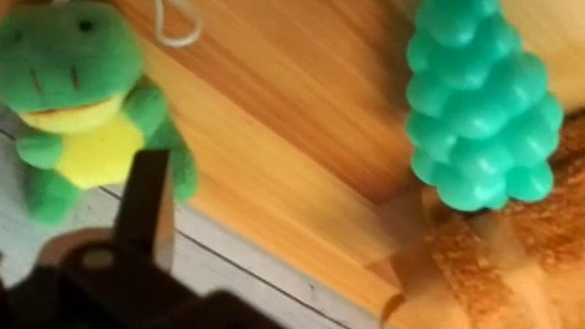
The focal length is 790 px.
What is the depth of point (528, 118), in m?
0.196
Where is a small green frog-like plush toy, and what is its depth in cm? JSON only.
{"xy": [66, 61], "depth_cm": 19.5}
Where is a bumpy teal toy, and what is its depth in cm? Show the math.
Pixel: (485, 118)
Edge pixels: (410, 80), (546, 80)
Size in pixels = 546 - 410 = 136 px
True size ≈ 3.3 cm
Distance = focal length · true size / size in pixels = 790 · 3.3 / 136 = 19.2 cm
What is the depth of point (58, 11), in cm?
20.2
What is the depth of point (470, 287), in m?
0.234
